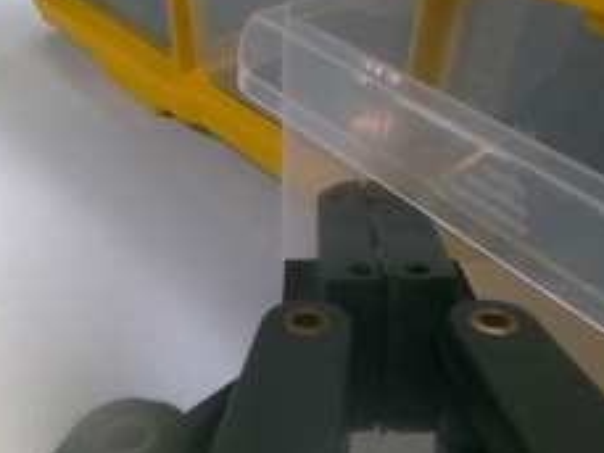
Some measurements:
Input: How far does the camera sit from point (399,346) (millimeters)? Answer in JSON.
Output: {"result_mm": 77}
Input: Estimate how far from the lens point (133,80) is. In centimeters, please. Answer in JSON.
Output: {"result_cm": 27.2}
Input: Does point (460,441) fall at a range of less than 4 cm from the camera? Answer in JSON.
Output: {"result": false}
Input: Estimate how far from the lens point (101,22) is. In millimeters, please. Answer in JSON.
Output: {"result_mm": 290}
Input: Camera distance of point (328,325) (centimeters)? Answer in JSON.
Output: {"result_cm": 7.2}
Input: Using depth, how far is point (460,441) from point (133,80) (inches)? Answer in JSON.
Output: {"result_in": 9.7}
